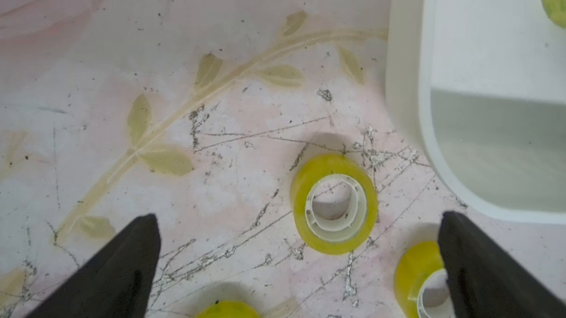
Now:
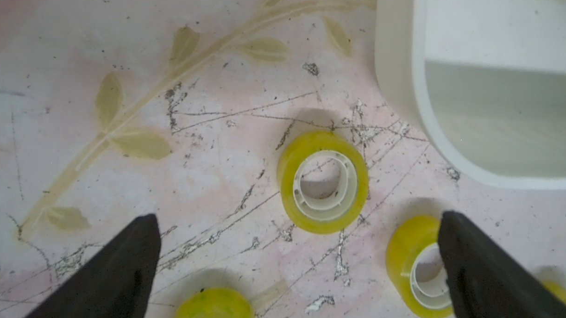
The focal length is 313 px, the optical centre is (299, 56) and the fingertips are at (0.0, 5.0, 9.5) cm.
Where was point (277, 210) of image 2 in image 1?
[290, 229]
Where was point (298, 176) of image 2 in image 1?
[310, 197]
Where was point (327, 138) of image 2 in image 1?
[338, 162]
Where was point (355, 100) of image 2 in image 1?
[366, 126]
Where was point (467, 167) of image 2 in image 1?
[470, 198]
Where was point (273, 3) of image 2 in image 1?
[290, 33]
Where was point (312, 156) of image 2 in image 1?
[324, 179]
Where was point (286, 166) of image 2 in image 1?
[300, 187]
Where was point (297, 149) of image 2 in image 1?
[309, 171]
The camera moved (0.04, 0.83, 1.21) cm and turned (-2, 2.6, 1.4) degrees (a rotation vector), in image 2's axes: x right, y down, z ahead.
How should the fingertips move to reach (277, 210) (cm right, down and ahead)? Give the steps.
In image 1: (290, 229)
Lens distortion: small
Corrected for the turn = (290, 229) rotated by (2, -2.6, -1.4) degrees = (280, 216)
Disparity in y = 216 - 210 = 6 px, too small to triangulate
Estimated depth ≈ 17.8 cm
Right of the camera ≈ -1.3 cm
Down from the camera ≈ 8.2 cm
Offset = (right, down, depth) - fingertips = (-1.3, 8.2, 17.8) - (0.0, 5.0, 9.5) = (-1.3, 3.2, 8.3) cm
If I closed now, would that point be between the fingertips? no
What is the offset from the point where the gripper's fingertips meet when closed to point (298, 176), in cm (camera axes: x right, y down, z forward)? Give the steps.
In image 1: (310, 197)
Lens distortion: small
Corrected for the turn = (310, 197) rotated by (2, -2.6, -1.4) degrees = (299, 184)
Disparity in y = 184 - 176 = 8 px, too small to triangulate
Estimated depth ≈ 16.4 cm
Right of the camera ≈ -0.1 cm
Down from the camera ≈ 5.9 cm
Offset = (right, down, depth) - fingertips = (-0.1, 5.9, 16.4) - (0.0, 5.0, 9.5) = (-0.1, 0.9, 6.9) cm
If I closed now, would that point be between the fingertips? no
